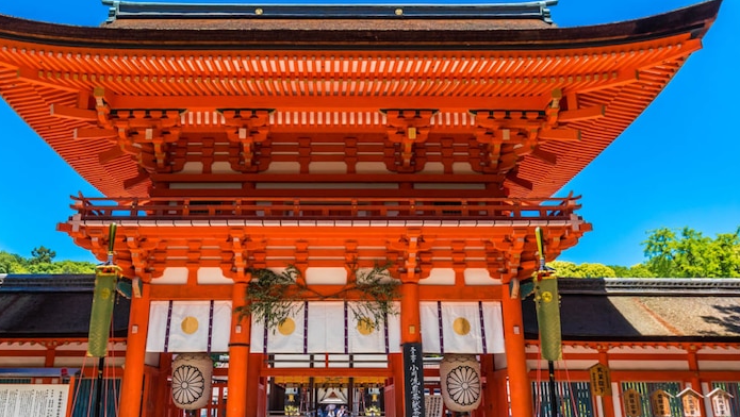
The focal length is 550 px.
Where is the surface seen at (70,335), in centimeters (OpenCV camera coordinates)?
(-600, 254, 1054)

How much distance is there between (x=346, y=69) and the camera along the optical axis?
9.66 meters

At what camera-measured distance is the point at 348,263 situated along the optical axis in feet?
35.3

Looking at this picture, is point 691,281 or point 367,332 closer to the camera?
point 367,332

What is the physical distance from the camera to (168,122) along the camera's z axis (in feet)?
33.6

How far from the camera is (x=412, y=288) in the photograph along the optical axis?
34.9 feet

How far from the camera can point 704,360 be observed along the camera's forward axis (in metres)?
12.0

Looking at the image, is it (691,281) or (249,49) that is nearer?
(249,49)

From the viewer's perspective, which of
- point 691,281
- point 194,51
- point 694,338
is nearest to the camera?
point 194,51

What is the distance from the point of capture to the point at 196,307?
10.4m

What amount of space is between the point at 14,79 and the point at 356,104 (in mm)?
6348

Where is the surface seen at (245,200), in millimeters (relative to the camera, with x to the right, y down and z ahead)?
(-2341, -150, 10232)

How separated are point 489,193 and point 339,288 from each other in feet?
12.0

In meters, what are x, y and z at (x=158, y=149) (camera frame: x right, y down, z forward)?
(-4.19, -1.17, 10.71)

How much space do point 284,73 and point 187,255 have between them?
3966 mm

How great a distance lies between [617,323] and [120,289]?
988cm

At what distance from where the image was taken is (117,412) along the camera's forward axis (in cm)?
1007

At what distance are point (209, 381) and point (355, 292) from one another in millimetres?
3784

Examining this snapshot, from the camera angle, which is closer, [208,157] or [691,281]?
[208,157]

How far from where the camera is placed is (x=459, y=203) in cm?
1132

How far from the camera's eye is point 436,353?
10476 millimetres

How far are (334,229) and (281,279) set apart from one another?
1573mm

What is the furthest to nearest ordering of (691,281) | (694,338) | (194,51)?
(691,281) → (694,338) → (194,51)
